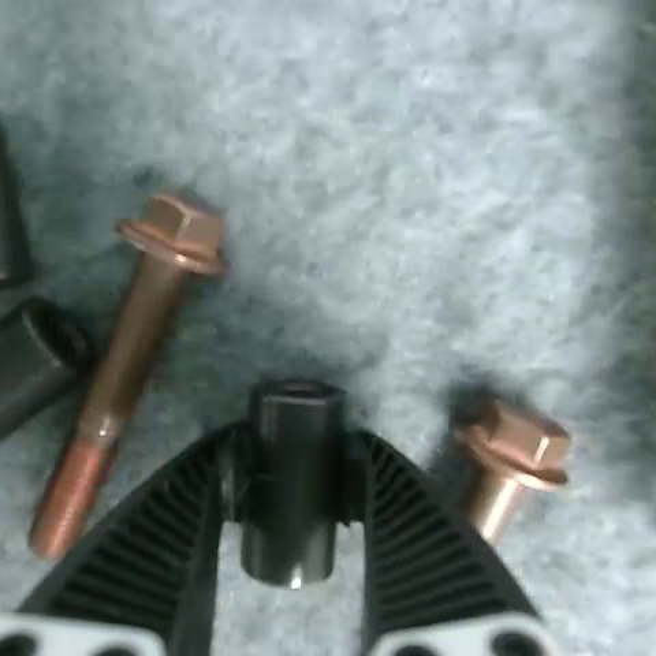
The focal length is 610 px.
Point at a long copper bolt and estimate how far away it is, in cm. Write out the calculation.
Position in the image: (520, 447)
Edge pixels: (468, 491), (552, 421)
Size in the image = sqrt((552 - 468)**2 + (491 - 421)**2) = 109 px
Actual size ~ 1.9 cm
Depth = focal length * actual size / size in the image = 610 * 1.9 / 109 = 10.6 cm
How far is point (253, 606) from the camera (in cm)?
12.4
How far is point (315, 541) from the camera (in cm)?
10.7
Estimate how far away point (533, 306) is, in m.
0.113
